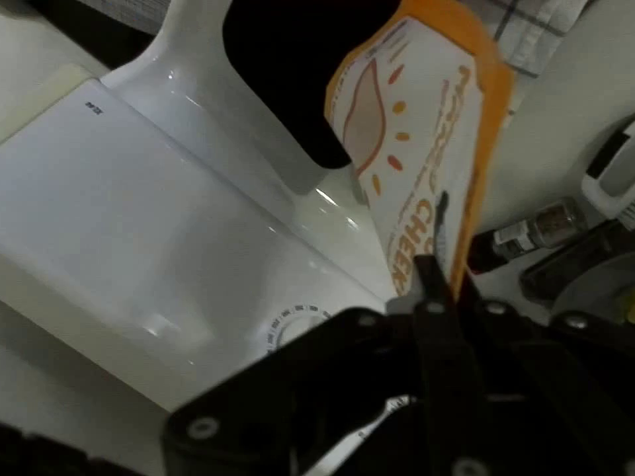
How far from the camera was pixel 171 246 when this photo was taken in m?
0.39

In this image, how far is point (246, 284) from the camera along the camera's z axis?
404 mm

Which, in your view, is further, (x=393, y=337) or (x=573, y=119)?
(x=573, y=119)

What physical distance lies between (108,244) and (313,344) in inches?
11.75

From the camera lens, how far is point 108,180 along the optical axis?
38.1cm

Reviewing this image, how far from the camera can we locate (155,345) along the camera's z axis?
360 mm

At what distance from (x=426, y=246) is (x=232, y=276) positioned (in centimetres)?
25.9

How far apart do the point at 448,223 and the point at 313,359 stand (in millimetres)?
71

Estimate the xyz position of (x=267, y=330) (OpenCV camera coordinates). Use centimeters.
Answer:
(-4.0, 7.6, 39.7)

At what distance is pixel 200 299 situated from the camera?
15.07 inches

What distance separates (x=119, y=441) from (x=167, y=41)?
1.368ft

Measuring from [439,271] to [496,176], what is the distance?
358 mm

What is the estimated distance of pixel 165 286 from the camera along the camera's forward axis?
1.229 ft

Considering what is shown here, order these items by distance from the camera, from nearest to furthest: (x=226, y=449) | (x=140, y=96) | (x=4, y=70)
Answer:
(x=226, y=449)
(x=140, y=96)
(x=4, y=70)

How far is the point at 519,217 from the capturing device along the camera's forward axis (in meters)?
0.49

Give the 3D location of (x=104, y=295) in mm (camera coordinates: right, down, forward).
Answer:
(-151, 41, 356)

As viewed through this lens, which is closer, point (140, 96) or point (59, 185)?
point (59, 185)

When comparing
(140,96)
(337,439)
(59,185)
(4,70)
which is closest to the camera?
(337,439)

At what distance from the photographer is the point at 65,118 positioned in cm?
38.1

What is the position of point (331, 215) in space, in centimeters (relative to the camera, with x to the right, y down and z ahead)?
(1.5, -2.4, 53.5)

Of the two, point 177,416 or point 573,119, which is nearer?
point 177,416

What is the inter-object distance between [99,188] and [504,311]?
13.17 inches

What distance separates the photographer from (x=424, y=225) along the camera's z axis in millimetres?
169
